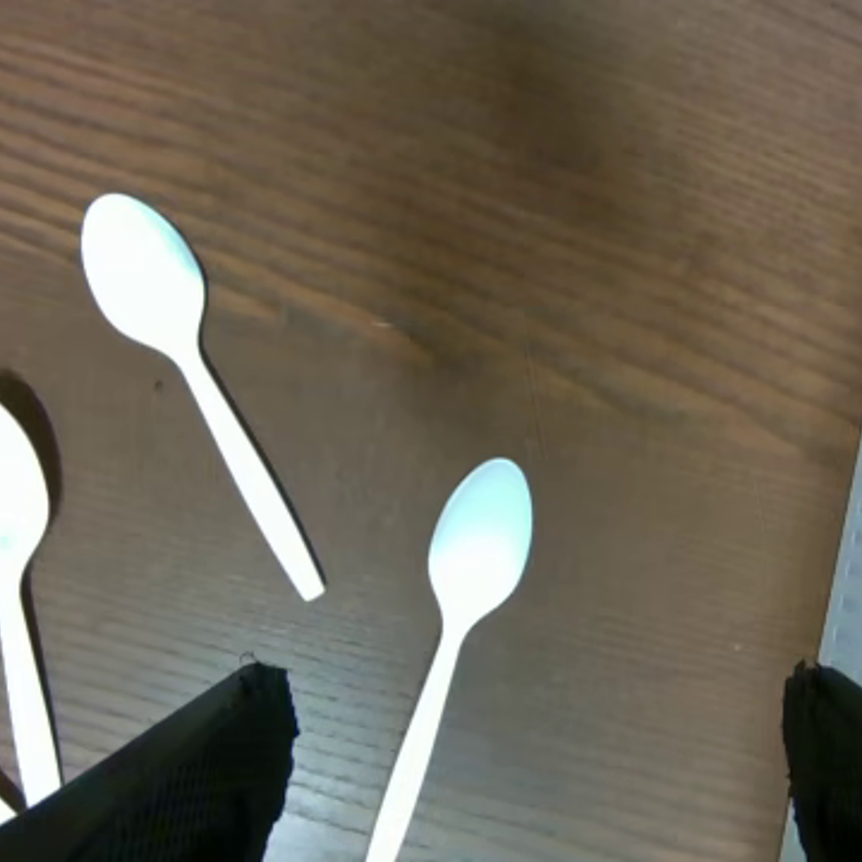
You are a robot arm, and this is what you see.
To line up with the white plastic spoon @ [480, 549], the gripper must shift left.
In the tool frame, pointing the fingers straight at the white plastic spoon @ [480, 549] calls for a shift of 1.9 cm to the left and 10.1 cm down.
